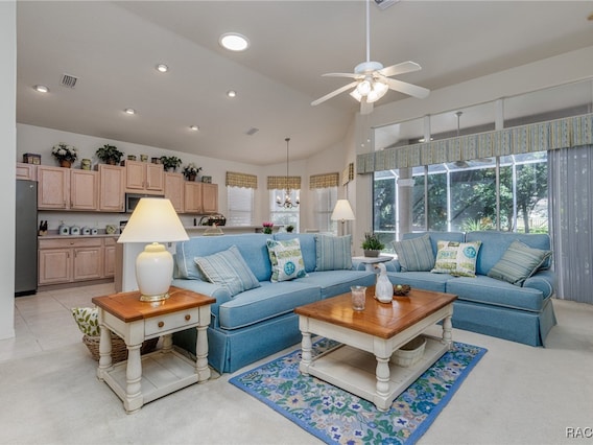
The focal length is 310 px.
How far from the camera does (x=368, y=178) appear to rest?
616 cm

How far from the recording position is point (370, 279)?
3.61 meters

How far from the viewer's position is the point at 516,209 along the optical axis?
4.48m

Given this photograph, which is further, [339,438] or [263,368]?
[263,368]

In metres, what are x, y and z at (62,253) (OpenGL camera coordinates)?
(-3.81, -0.50, -5.19)

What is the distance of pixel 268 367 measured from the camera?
7.60 feet

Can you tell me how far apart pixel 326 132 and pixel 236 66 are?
2977 mm

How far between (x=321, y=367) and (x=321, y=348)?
18.4 inches

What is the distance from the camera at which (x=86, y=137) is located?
5893 millimetres

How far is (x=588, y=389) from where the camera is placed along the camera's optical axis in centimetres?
193

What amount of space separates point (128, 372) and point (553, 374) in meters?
2.84

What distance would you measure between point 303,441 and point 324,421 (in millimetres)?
181

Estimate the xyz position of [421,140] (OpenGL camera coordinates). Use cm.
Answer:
(225, 147, -546)

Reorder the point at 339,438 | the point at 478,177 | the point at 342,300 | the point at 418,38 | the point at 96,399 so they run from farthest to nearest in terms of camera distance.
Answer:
the point at 478,177 → the point at 418,38 → the point at 342,300 → the point at 96,399 → the point at 339,438

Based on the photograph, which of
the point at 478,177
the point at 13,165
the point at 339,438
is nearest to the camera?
the point at 339,438

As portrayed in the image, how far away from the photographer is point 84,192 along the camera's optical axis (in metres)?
5.54

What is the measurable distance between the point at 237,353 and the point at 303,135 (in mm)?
5679

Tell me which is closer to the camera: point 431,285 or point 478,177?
point 431,285

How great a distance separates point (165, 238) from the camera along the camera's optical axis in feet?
6.95

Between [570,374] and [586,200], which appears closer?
[570,374]

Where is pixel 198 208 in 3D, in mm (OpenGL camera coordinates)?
(-2213, 319, -7139)

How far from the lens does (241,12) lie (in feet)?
11.0

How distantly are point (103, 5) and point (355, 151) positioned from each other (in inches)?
175
